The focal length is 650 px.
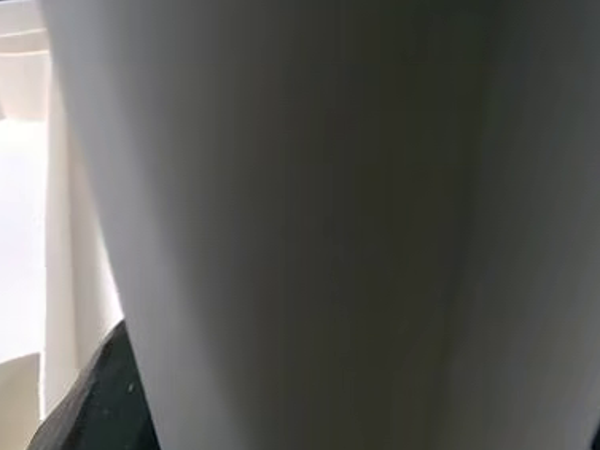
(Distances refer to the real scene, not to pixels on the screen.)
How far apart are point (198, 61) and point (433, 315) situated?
27mm

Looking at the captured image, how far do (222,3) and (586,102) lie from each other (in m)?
0.027

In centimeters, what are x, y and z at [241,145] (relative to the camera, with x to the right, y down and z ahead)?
(-0.4, -0.6, 4.8)

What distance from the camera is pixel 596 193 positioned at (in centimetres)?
5.2

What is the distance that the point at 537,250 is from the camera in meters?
0.052

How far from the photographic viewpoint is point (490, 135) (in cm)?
4.7

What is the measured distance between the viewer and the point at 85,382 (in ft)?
0.216

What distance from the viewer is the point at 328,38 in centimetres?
4.4

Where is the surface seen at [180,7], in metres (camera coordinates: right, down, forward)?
(-0.008, -0.015, 0.045)

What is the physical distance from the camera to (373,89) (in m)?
0.045

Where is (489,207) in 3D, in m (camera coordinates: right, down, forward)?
(0.014, -0.001, 0.050)

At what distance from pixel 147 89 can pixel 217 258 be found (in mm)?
14

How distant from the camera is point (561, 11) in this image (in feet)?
0.146

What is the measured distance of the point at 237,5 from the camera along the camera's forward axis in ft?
0.145

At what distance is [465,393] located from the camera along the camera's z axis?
5.6cm
